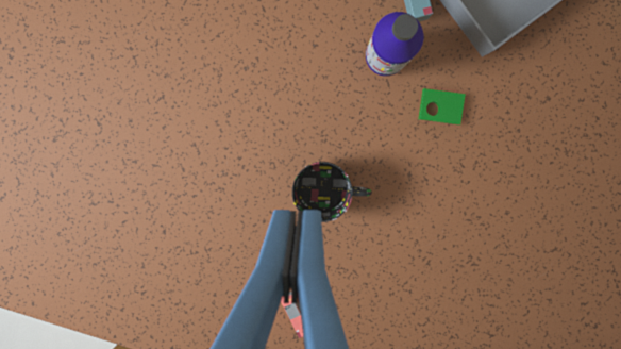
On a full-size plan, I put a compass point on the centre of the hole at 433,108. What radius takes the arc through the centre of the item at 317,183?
22.4 centimeters

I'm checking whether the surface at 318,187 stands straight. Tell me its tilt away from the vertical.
90 degrees

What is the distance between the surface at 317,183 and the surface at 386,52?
24.6 centimeters

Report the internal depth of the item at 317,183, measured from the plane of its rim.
7.0 centimeters

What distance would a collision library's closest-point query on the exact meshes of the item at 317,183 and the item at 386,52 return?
16.5 centimeters

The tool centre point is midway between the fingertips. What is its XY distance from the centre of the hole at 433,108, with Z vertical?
20.3 centimeters

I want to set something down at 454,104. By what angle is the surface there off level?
0 degrees

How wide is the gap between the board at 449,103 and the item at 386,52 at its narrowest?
4.9 centimeters

